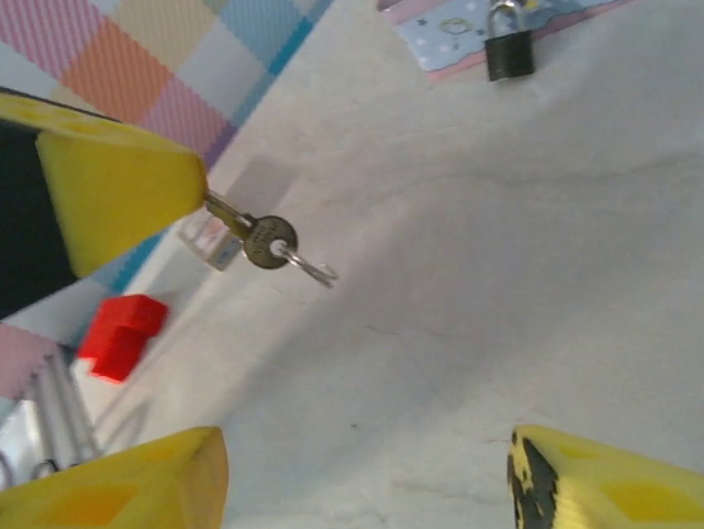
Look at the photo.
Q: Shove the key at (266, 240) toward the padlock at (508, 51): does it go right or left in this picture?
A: Right.
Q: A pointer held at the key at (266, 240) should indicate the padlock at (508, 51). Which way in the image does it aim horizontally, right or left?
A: Right.
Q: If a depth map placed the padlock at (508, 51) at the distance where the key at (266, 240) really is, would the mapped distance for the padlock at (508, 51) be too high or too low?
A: Too low.
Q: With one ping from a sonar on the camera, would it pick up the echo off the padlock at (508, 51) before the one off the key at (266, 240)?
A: No.
